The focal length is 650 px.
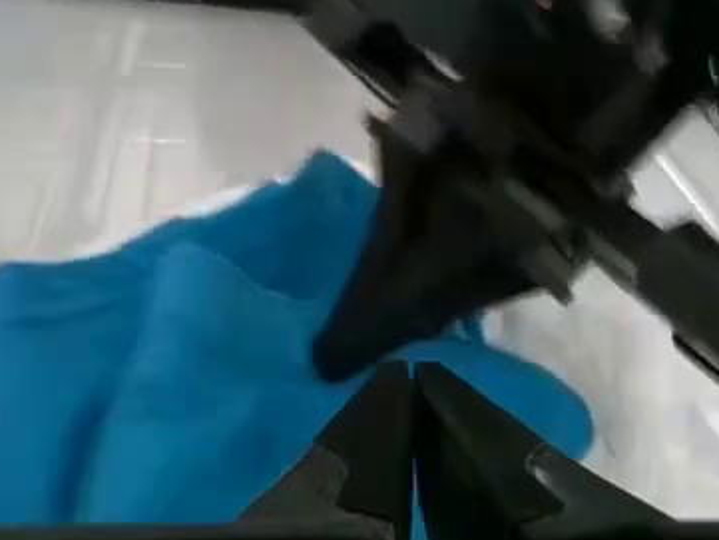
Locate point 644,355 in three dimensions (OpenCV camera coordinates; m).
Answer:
(0.141, 0.043, 0.320)

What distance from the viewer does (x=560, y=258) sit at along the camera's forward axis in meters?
0.19

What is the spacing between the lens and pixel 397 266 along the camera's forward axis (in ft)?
0.70

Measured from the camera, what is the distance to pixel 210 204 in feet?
1.15

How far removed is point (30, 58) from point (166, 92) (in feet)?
0.32

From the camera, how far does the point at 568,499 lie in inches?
2.42

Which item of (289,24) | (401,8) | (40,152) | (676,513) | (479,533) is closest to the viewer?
(479,533)

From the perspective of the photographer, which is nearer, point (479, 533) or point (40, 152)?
point (479, 533)

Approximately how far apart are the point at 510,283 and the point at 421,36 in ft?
0.26

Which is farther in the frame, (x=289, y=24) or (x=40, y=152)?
(x=289, y=24)

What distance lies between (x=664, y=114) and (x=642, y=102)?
0.01m

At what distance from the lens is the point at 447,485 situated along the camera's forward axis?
81 millimetres

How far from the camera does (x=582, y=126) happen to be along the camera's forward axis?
6.90 inches

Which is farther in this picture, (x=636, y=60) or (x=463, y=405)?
(x=636, y=60)

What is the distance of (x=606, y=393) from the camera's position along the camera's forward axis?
0.30 metres

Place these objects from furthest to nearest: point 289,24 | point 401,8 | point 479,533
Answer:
point 289,24
point 401,8
point 479,533

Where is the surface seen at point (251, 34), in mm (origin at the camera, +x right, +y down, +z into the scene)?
(-85, -184, 507)

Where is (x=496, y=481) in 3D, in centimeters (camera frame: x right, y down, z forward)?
(1.4, 2.2, 6.5)

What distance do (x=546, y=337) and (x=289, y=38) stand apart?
0.32m

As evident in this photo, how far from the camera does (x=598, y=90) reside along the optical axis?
0.17 m

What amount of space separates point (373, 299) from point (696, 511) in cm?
16.7

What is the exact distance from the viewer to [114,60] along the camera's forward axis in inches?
17.48

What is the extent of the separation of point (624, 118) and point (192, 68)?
34.9 centimetres
